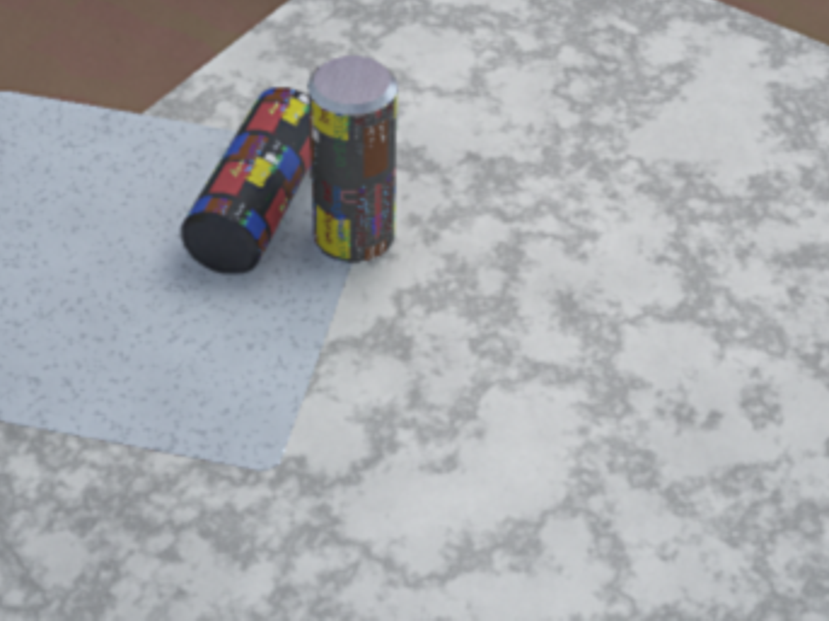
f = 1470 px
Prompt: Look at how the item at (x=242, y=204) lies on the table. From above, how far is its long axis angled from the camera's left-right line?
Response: 73 deg

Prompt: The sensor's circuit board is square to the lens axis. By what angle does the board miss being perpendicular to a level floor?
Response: 49 deg

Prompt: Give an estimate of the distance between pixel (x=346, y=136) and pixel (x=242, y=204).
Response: 9 cm

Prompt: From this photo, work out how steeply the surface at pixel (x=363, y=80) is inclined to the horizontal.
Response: 0 deg

